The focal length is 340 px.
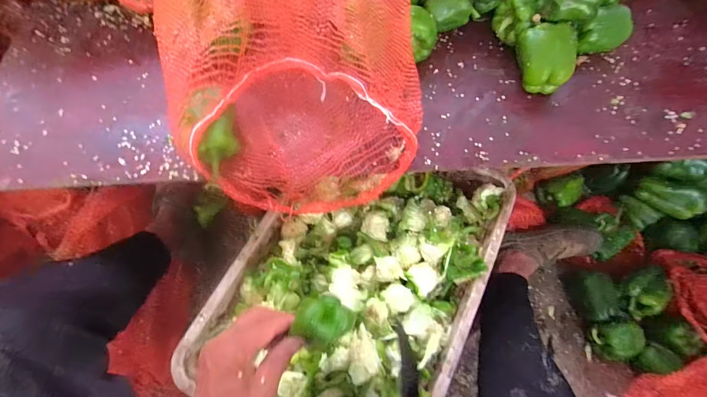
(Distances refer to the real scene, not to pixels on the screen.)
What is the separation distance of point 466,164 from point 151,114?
1.669 ft

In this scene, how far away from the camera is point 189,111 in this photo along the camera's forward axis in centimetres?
47.0

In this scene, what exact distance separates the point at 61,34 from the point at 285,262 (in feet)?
1.95

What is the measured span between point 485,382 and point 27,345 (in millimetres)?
594

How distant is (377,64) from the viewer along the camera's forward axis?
1.758 feet

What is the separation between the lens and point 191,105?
18.50 inches

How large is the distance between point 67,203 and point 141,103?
1.247 feet

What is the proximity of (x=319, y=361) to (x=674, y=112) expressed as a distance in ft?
2.25

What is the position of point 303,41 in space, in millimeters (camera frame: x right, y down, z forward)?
(-80, -250, 541)

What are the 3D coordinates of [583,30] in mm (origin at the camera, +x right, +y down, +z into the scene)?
(386, -282, 573)

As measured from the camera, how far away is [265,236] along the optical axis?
1.850ft

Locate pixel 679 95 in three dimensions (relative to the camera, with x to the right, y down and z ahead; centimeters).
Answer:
(55.3, -17.6, 58.0)

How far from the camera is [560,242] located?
730mm

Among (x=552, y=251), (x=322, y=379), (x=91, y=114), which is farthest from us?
(x=552, y=251)

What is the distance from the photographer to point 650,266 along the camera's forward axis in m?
0.73

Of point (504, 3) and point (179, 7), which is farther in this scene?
point (504, 3)

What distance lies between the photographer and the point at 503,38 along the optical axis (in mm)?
605

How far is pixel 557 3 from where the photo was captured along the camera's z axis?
50.7 cm

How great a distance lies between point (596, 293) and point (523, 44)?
0.57 metres

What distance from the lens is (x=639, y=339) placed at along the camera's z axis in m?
0.68

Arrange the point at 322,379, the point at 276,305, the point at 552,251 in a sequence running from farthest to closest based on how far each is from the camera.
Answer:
the point at 552,251, the point at 276,305, the point at 322,379

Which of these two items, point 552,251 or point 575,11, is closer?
point 575,11
